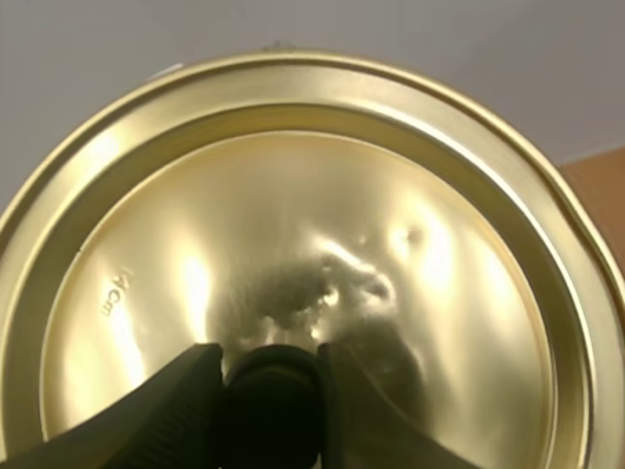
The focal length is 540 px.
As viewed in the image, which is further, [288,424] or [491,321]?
[491,321]

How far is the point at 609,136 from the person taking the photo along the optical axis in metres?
0.52

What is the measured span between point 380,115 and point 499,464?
93mm

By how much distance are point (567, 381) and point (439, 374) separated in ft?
0.10

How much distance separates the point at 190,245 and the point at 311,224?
0.108 ft

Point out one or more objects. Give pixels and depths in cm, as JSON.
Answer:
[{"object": "lid", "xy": [360, 216], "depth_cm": 14.1}, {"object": "dark knob", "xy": [268, 425], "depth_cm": 11.6}]

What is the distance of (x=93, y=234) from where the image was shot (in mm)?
148

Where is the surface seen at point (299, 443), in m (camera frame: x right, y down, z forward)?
(-0.003, 0.045, 0.115)

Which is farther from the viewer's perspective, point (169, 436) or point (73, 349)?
point (73, 349)

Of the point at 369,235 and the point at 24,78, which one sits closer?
the point at 369,235

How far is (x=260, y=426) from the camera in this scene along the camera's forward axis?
0.380ft

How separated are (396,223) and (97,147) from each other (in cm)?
8.0

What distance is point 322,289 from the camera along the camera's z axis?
141mm

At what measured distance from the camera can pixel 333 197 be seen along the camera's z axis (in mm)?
142

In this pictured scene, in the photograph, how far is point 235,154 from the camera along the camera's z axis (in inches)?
5.69

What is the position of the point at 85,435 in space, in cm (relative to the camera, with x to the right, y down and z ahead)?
(-3.4, 3.0, 8.1)

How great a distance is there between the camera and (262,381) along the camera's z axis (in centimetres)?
11.7

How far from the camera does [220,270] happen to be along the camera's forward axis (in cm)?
14.3
